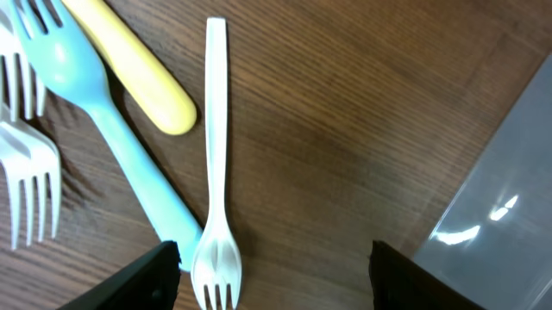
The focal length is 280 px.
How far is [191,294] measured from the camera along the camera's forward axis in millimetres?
167

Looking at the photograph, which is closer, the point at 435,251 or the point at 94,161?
the point at 94,161

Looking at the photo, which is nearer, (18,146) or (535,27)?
(18,146)

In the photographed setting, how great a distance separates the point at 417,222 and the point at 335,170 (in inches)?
2.62

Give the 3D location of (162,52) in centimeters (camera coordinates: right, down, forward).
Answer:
(-5.7, -5.2, 13.8)

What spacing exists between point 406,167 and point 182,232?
0.135 metres

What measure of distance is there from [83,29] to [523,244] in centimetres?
29.2

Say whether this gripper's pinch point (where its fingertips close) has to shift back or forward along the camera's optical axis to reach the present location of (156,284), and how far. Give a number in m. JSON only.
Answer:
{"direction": "back", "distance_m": 0.018}

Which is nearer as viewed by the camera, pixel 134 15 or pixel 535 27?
pixel 134 15

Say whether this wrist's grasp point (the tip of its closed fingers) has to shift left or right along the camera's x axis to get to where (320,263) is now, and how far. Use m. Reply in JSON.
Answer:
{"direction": "right", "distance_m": 0.028}

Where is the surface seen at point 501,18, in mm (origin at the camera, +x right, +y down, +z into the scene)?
(128, -78, 158)

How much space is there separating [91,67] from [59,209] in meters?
0.077

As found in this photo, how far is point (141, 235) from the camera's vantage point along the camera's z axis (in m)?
0.156

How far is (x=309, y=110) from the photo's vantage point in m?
0.154

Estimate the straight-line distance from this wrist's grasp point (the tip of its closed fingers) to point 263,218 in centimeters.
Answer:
6.8

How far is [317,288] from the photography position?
178mm

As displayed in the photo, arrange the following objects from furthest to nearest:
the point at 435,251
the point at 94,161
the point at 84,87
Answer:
the point at 435,251 > the point at 94,161 > the point at 84,87

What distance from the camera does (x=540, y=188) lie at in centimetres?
18.5

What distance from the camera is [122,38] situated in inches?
5.02

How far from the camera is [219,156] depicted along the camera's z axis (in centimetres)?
14.9

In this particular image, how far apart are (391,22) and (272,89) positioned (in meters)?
0.074

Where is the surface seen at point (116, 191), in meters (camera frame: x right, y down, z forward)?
(-0.086, 0.019, 0.149)

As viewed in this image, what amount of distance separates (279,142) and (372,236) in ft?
0.279

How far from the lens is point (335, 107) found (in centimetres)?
15.6

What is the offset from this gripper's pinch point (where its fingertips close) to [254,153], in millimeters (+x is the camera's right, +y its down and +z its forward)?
(-11, -35, 59)

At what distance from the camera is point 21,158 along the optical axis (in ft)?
0.447

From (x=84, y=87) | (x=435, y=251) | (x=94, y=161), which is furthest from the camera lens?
(x=435, y=251)
